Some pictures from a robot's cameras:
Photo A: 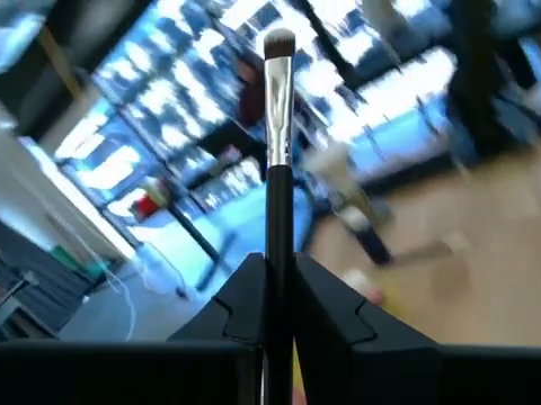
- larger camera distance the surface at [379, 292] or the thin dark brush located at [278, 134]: surface at [379, 292]
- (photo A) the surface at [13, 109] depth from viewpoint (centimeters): 391.5
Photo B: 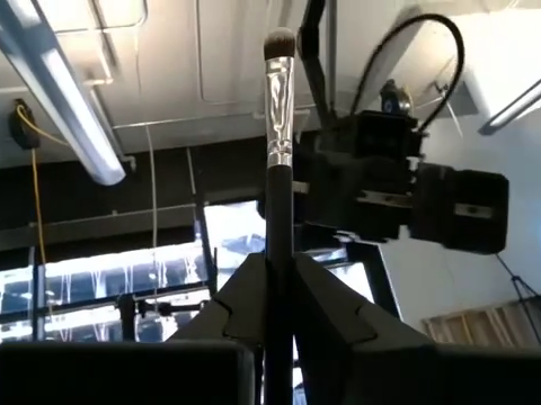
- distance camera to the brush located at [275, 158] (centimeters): 11.2
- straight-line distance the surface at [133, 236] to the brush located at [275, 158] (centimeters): 333.4
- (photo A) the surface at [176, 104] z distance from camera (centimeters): 360.4
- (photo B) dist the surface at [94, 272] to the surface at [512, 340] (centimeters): 369.6
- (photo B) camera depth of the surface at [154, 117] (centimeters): 290.5
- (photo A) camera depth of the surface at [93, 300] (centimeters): 442.1
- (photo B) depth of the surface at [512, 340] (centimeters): 332.3
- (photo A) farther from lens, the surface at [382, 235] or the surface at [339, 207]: surface at [339, 207]
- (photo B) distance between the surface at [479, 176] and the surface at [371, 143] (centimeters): 8.6
